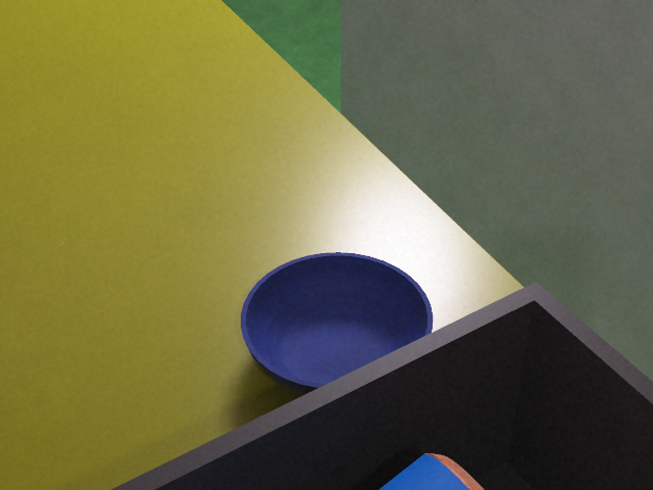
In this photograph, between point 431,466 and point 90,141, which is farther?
point 90,141

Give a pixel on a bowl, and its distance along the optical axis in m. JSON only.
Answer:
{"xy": [331, 316], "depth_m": 0.603}

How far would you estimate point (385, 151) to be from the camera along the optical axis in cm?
151.5

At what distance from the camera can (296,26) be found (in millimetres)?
2603

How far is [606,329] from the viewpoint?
3.830 feet

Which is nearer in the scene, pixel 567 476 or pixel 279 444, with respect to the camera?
pixel 279 444

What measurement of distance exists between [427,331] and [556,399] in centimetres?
11.0

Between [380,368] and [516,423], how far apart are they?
116 mm

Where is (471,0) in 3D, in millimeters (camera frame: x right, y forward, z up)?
(172, 1185, 289)

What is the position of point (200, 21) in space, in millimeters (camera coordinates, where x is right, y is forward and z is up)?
(-111, 888, 196)

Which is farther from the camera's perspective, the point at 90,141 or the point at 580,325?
the point at 90,141

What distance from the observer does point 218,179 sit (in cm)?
71.4

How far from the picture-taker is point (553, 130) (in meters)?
1.13

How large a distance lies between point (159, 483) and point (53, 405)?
0.672 feet

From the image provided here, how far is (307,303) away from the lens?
1.983ft

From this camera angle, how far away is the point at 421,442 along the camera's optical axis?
46.1 cm

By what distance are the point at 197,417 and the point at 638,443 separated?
0.24 m

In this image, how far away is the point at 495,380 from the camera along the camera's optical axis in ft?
1.53
